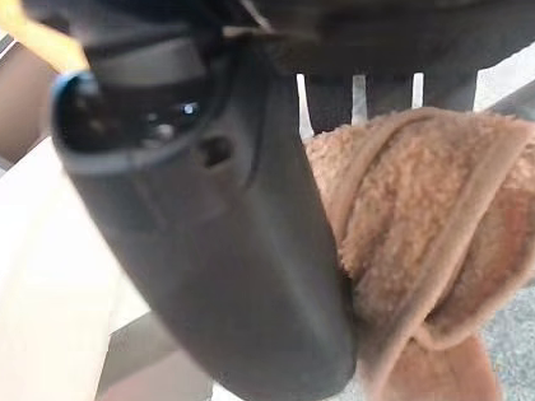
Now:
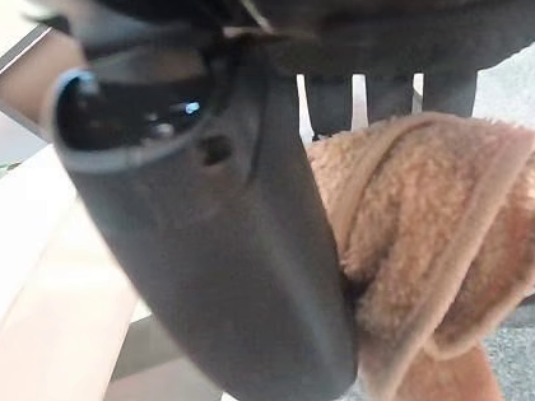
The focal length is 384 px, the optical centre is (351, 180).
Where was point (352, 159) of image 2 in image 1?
moved
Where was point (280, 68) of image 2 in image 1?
on the gripper
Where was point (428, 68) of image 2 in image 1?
on the gripper
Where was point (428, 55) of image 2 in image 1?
on the gripper
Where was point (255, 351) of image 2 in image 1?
on the gripper
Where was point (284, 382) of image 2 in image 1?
on the gripper
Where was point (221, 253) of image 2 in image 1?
on the gripper
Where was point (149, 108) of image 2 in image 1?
on the gripper
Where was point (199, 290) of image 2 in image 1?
on the gripper
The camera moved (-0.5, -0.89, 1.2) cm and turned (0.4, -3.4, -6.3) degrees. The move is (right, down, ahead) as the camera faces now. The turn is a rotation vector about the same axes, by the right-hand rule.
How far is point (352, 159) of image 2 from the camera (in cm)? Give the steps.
Same point in image 1: it moved, so can't triangulate
Depth by eye ~ 8.4 cm
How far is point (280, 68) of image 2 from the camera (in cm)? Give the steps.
Same point in image 1: it moves with the camera, so can't triangulate
Depth by eye ~ 6.1 cm
